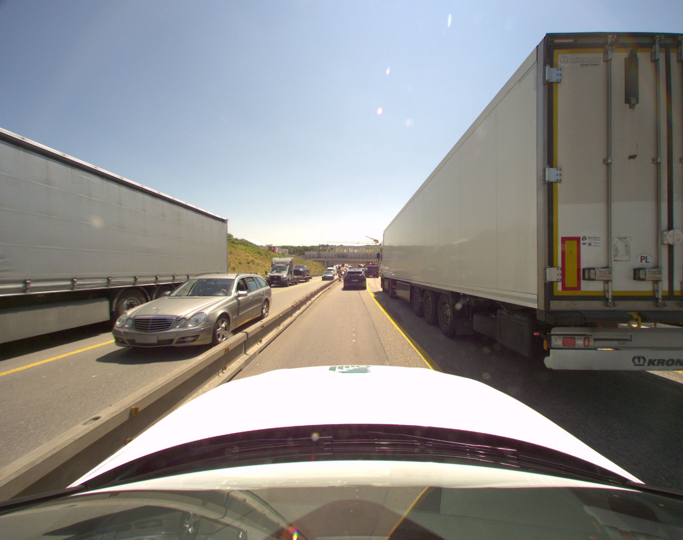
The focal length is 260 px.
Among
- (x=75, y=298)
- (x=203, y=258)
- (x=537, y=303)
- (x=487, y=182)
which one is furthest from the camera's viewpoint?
(x=203, y=258)

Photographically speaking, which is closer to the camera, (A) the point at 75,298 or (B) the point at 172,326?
(B) the point at 172,326

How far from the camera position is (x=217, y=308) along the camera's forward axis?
550 cm

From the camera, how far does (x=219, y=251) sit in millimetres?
11882

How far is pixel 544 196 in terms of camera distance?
8.84ft

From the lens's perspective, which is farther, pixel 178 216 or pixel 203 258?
pixel 203 258

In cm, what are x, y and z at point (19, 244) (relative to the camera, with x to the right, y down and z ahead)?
(-587, -43, 459)

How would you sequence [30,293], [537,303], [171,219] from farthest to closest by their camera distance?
[171,219] → [30,293] → [537,303]

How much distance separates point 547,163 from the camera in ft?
8.68

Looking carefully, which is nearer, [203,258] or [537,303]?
[537,303]

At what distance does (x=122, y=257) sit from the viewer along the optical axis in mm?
6657

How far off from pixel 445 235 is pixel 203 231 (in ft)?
31.0

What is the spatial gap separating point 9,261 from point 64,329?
5.34ft

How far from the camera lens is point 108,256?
6334 mm

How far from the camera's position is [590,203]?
2303 mm

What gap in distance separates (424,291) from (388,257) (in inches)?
247

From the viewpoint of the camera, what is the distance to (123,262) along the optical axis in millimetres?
6719

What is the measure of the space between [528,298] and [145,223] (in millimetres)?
9424

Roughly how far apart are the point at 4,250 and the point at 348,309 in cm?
837

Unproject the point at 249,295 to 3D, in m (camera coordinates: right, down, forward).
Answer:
(-2.63, 0.73, 6.95)

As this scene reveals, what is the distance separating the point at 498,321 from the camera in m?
4.07

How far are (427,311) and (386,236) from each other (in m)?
8.13

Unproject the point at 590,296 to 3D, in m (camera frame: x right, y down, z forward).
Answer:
(2.19, 0.25, 2.29)
